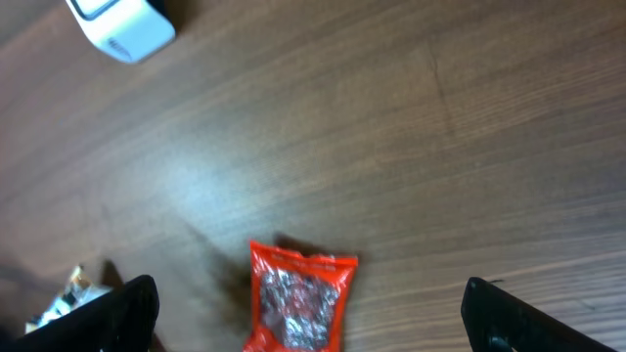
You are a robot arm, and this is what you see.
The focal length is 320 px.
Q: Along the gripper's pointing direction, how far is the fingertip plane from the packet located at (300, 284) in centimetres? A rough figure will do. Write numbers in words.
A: Seventeen centimetres.
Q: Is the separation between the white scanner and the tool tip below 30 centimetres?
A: No.
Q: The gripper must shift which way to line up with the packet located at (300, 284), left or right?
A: Left.
